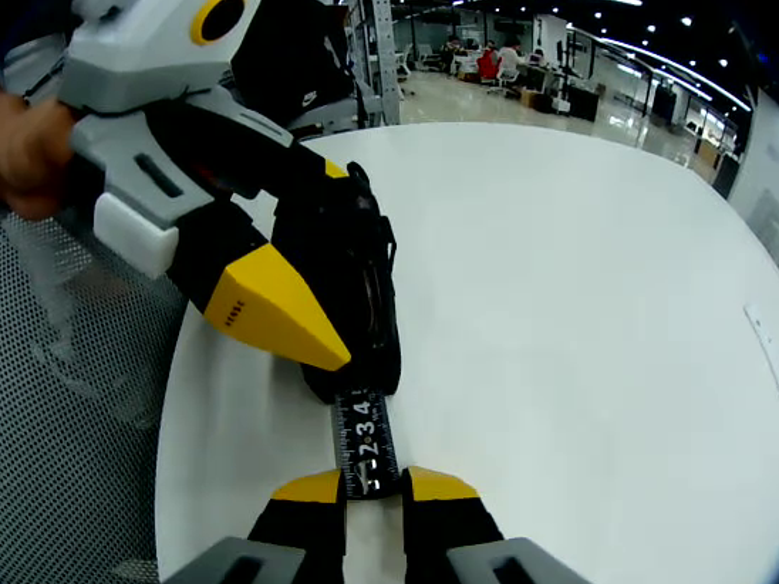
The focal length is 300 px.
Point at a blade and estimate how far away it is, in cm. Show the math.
Position in the image: (363, 434)
Opposite edges: (337, 450), (392, 439)
Apparent span = √((392 − 337)² + (450 − 439)²) = 56 px
Physical span ≈ 2.3 cm
Distance from the camera = focal length × physical span ÷ apparent span = 300 × 2.3 ÷ 56 = 12.3 cm
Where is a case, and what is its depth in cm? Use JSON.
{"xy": [360, 304], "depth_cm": 10.9}
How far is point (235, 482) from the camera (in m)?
0.125
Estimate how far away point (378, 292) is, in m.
0.110
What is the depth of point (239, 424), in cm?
14.4
